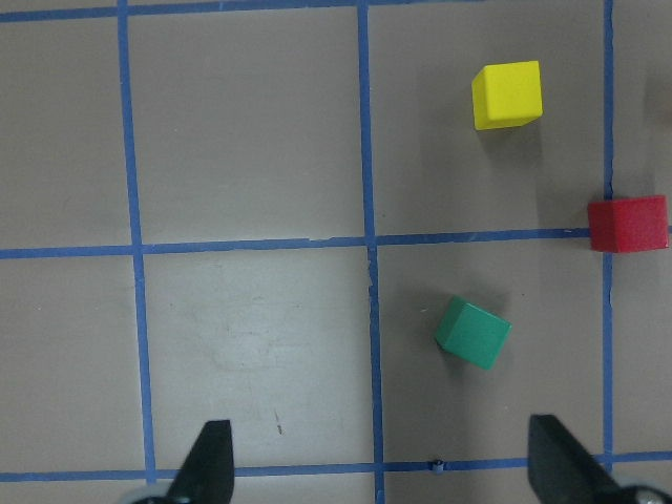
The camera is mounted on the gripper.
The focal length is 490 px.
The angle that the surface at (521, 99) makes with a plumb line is 89 deg.
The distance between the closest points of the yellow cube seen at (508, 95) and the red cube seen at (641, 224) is 4.0 inches.
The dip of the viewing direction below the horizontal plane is 87 deg.
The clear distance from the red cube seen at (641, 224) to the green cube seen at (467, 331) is 4.7 inches.
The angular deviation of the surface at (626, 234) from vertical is 86 deg.
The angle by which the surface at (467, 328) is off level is 14 deg.
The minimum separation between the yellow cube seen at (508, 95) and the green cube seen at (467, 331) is 6.5 inches.
